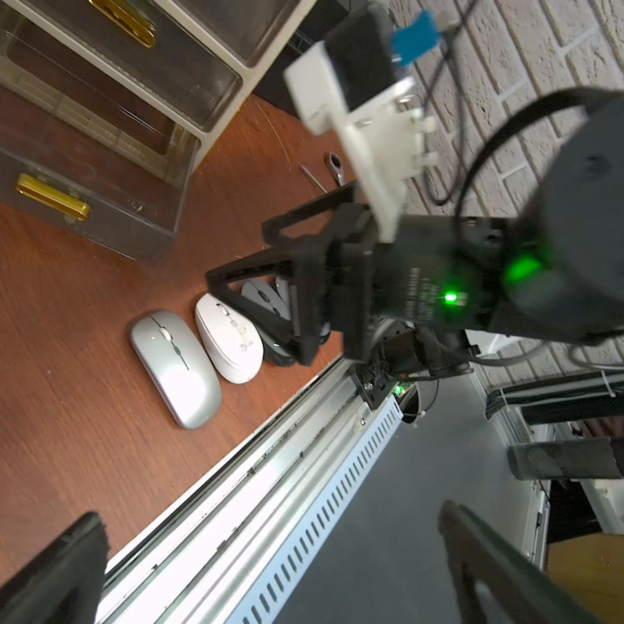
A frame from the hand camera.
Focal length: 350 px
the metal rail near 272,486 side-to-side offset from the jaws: Left: 6 millimeters
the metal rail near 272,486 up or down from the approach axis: Down
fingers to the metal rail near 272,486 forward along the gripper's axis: 199 millimeters
